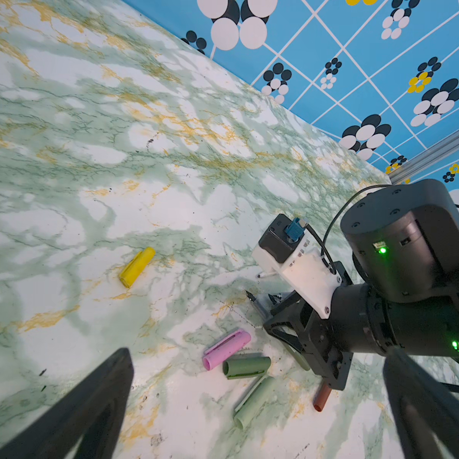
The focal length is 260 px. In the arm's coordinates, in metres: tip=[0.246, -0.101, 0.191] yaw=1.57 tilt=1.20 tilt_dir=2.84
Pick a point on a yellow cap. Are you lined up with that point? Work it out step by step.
Yellow cap: at (137, 267)
Going straight down, the gripper lands at: (119, 390)
Gap right in the image ≈ -0.015 m, after correcting for the viewing angle (in raw pixels, the point is right of the landing spot)
Gap up in the image ≈ 0.093 m
Image right, in the arm's axes = (cos(yaw), sin(yaw)) = (cos(1.57), sin(1.57)) = (0.001, 1.000)
Image up, in the arm's axes = (-sin(yaw), cos(yaw)) = (-1.000, 0.001)
Move = gap right · image right + gap up · image up = -0.015 · (0.001, 1.000) + 0.093 · (-1.000, 0.001) = (-0.093, -0.015) m
New position = tip + move = (0.246, -0.101) + (-0.093, -0.015) = (0.153, -0.116) m
Length of the move = √((-0.093)² + (-0.015)²) = 0.094 m
Lined up (within 0.02 m)? 0.094 ≥ 0.02, so no
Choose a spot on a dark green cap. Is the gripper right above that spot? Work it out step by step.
Dark green cap: at (247, 365)
Going straight down, the gripper lands at: (119, 390)
Gap right in the image ≈ 0.117 m
Gap up in the image ≈ 0.025 m
Image right, in the arm's axes = (cos(yaw), sin(yaw)) = (cos(1.57), sin(1.57)) = (0.001, 1.000)
Image up, in the arm's axes = (-sin(yaw), cos(yaw)) = (-1.000, 0.001)
Move = gap right · image right + gap up · image up = 0.117 · (0.001, 1.000) + 0.025 · (-1.000, 0.001) = (-0.025, 0.117) m
New position = tip + move = (0.246, -0.101) + (-0.025, 0.117) = (0.221, 0.016) m
Length of the move = √((-0.025)² + 0.117²) = 0.120 m
Lined up (within 0.02 m)? 0.120 ≥ 0.02, so no
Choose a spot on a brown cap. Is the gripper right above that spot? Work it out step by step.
Brown cap: at (321, 397)
Going straight down, the gripper lands at: (119, 390)
Gap right in the image ≈ 0.233 m
Gap up in the image ≈ 0.003 m
Image right, in the arm's axes = (cos(yaw), sin(yaw)) = (cos(1.57), sin(1.57)) = (0.001, 1.000)
Image up, in the arm's axes = (-sin(yaw), cos(yaw)) = (-1.000, 0.001)
Move = gap right · image right + gap up · image up = 0.233 · (0.001, 1.000) + 0.003 · (-1.000, 0.001) = (-0.003, 0.233) m
New position = tip + move = (0.246, -0.101) + (-0.003, 0.233) = (0.243, 0.132) m
Length of the move = √((-0.003)² + 0.233²) = 0.233 m
Lined up (within 0.02 m)? 0.233 ≥ 0.02, so no
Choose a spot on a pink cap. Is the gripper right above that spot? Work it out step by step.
Pink cap: at (227, 350)
Going straight down, the gripper lands at: (119, 390)
Gap right in the image ≈ 0.091 m
Gap up in the image ≈ 0.036 m
Image right, in the arm's axes = (cos(yaw), sin(yaw)) = (cos(1.57), sin(1.57)) = (0.001, 1.000)
Image up, in the arm's axes = (-sin(yaw), cos(yaw)) = (-1.000, 0.001)
Move = gap right · image right + gap up · image up = 0.091 · (0.001, 1.000) + 0.036 · (-1.000, 0.001) = (-0.036, 0.091) m
New position = tip + move = (0.246, -0.101) + (-0.036, 0.091) = (0.210, -0.010) m
Length of the move = √((-0.036)² + 0.091²) = 0.098 m
Lined up (within 0.02 m)? 0.098 ≥ 0.02, so no
